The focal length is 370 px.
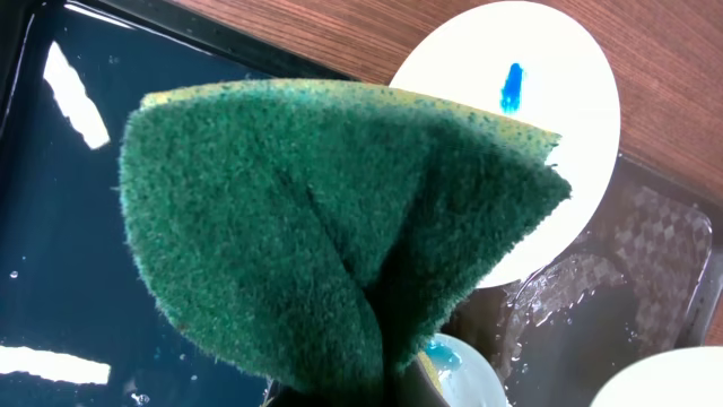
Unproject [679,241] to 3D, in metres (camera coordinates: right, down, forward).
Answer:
(0.307, 0.036, 0.353)

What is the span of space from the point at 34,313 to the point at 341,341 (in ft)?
0.72

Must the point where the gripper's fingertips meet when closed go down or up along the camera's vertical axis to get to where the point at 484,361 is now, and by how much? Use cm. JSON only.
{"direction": "down", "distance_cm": 8.7}

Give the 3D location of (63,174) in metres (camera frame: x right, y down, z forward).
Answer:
(-0.159, -0.016, 0.192)

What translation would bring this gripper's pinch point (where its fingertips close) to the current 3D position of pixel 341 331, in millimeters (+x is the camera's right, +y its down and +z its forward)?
(-3, -10, -27)

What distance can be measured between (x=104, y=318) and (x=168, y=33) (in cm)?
16.4

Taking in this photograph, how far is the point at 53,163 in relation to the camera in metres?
0.19

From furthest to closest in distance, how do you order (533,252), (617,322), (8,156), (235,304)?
(617,322) → (533,252) → (8,156) → (235,304)

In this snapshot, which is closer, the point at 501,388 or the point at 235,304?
the point at 235,304

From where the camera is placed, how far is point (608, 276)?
0.33 metres

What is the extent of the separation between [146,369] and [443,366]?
0.668 ft

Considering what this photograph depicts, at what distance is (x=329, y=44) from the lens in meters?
0.23

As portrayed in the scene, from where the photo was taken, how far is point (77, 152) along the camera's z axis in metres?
0.19

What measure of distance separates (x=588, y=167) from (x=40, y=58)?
0.34 meters

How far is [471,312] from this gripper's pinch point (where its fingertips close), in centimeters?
21.6

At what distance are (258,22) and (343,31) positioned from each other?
5.2 cm

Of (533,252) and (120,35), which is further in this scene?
(533,252)

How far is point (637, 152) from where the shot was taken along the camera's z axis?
1.058 ft

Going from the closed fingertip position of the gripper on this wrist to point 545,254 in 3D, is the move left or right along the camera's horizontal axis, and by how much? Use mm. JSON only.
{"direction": "right", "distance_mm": 144}

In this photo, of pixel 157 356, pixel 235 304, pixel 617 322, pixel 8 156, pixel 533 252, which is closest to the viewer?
pixel 235 304

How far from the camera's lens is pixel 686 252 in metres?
0.36

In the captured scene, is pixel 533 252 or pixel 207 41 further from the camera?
pixel 533 252

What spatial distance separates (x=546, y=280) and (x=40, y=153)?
354 millimetres

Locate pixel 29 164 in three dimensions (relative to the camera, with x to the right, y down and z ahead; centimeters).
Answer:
(-17.2, -2.1, 18.7)

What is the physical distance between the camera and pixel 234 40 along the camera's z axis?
0.21 m

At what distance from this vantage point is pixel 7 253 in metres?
0.19

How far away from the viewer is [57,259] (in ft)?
0.65
